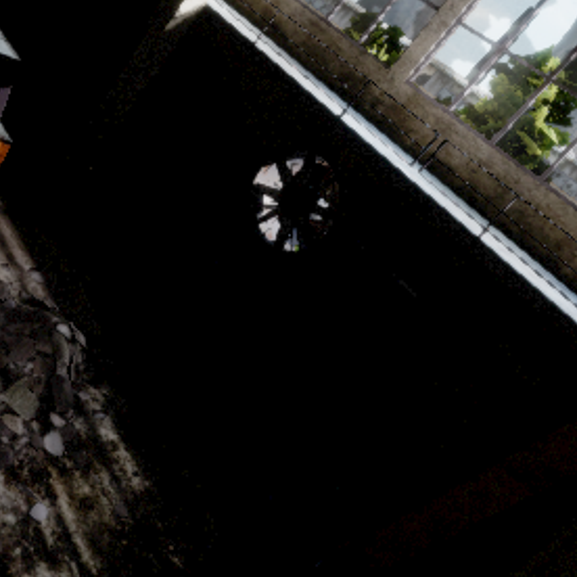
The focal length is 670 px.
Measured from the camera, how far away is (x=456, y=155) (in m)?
11.2

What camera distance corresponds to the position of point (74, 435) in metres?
7.36

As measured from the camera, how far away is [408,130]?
11635 mm

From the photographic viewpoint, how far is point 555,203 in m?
10.5

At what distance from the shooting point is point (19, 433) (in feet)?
22.4

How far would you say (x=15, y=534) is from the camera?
19.8 ft

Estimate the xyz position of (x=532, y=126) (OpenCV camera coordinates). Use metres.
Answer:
(9.28, -6.49, 27.15)

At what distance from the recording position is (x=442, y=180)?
11.3 metres

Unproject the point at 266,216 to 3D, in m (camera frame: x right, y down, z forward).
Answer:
(-0.48, -1.45, 13.09)

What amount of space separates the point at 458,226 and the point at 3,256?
233 inches

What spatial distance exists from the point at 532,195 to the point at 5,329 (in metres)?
7.76

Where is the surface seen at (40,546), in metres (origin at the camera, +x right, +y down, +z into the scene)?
(-2.22, 2.23, 6.15)

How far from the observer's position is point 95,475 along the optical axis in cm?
718

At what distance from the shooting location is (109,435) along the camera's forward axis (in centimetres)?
778
